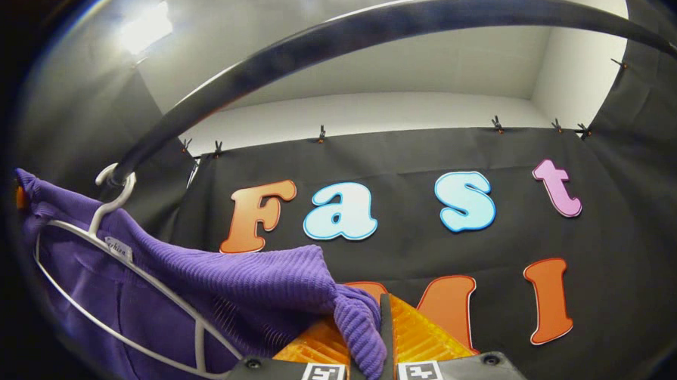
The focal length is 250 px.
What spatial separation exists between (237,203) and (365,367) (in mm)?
907

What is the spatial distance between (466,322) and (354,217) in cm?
47.8

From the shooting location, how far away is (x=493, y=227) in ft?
1.944

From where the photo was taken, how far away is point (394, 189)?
751 millimetres

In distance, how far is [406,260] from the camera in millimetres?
611

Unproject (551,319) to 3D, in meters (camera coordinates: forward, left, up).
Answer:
(0.382, -0.577, -0.422)

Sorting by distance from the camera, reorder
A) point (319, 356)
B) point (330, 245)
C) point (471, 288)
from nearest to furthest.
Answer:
point (319, 356), point (471, 288), point (330, 245)

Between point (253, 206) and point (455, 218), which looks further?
point (253, 206)

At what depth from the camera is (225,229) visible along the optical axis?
83.6 cm

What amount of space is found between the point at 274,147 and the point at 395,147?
1.682ft

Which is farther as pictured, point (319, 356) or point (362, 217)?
point (362, 217)

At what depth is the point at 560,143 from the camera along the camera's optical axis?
67.8 centimetres

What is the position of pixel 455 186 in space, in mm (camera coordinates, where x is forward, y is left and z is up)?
(698, -367, 14)

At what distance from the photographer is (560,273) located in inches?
17.59

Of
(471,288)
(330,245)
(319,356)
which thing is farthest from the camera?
(330,245)

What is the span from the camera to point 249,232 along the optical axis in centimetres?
80.3

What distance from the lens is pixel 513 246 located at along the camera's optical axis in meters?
0.544

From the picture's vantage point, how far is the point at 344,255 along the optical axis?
2.189 ft

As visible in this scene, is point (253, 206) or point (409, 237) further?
point (253, 206)

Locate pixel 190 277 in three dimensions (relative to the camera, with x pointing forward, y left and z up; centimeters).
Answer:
(12.4, 9.6, -6.2)

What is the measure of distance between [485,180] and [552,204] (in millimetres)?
272

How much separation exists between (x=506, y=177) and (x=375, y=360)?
0.820m

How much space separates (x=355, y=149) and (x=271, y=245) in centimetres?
49.3
